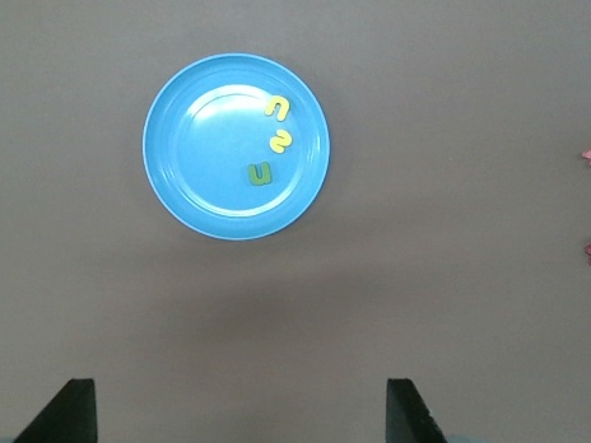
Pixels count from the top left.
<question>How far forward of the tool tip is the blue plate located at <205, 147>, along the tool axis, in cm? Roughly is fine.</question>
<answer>39</answer>
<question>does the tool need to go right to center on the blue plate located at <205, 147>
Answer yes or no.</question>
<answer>no</answer>
